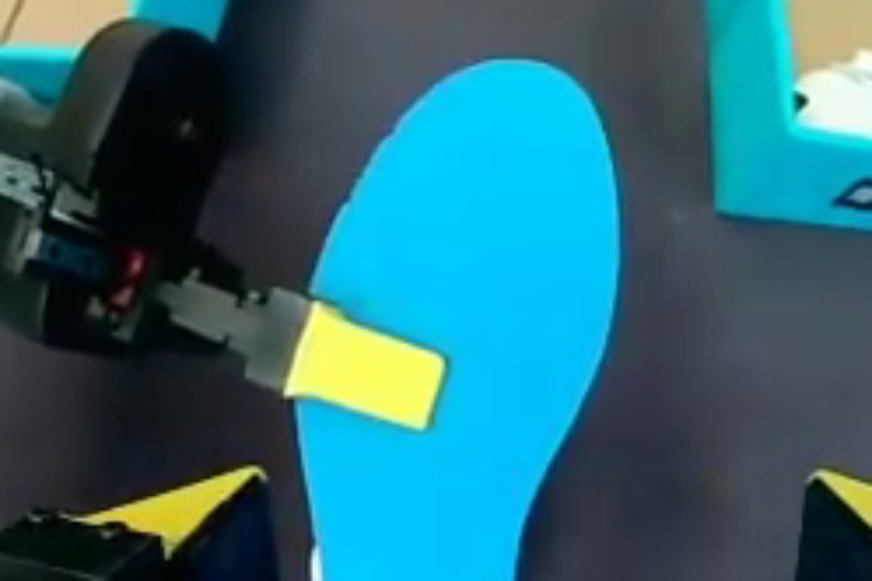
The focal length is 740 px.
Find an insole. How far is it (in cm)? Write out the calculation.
Pixel: (453, 404)
Endpoints: (296, 397), (551, 458)
Span in pixels = sqrt((551 - 296)**2 + (458 - 397)**2) = 262 px
Physical span ~ 7.5 cm
Distance = focal length * physical span / span in pixels = 740 * 7.5 / 262 = 21.2 cm
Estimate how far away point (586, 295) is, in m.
0.212
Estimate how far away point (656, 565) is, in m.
0.464
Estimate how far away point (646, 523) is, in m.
0.473
